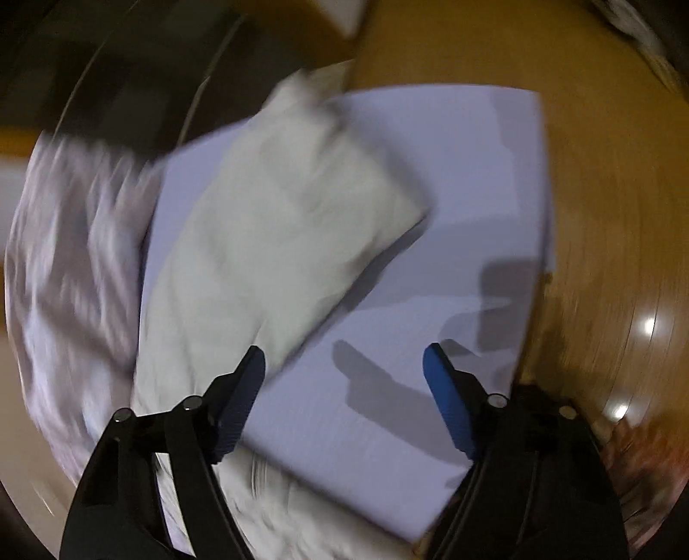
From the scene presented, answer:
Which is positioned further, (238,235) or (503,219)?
(238,235)

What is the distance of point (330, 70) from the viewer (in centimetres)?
106.0

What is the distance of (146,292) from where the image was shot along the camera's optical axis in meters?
0.338

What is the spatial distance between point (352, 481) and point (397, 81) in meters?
1.298

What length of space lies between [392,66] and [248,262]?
1.264 m

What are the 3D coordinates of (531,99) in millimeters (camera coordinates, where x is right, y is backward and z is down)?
(110, -97, -109)

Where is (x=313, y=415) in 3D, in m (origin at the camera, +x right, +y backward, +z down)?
(-0.020, -0.159, 0.084)

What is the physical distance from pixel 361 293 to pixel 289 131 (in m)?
0.101

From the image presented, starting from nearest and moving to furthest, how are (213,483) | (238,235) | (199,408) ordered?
(213,483)
(199,408)
(238,235)

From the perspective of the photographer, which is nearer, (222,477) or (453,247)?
(453,247)

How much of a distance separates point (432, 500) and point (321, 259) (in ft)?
0.539

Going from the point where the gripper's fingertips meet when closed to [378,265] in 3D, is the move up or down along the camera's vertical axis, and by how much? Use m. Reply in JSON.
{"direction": "up", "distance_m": 0.047}

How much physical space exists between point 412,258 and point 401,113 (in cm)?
9.2

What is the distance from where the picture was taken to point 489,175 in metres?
0.114

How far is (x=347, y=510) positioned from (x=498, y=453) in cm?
15.9

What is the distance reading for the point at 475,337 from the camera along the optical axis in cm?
11.8

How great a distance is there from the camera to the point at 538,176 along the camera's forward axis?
101mm

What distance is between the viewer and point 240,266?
0.176 meters

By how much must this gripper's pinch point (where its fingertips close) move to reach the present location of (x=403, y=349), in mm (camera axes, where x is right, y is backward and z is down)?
(30, -6, -3)

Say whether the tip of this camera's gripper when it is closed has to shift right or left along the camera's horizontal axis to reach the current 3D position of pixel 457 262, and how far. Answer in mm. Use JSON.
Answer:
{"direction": "right", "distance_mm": 56}

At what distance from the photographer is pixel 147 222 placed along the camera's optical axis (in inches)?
13.42

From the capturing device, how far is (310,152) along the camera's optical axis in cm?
12.4

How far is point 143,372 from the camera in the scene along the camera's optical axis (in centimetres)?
30.0

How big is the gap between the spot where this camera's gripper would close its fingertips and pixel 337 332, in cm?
2.7

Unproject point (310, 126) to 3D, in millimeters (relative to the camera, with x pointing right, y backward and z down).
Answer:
(-17, -121, -83)

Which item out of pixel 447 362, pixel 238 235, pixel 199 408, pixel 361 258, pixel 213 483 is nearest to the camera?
pixel 213 483
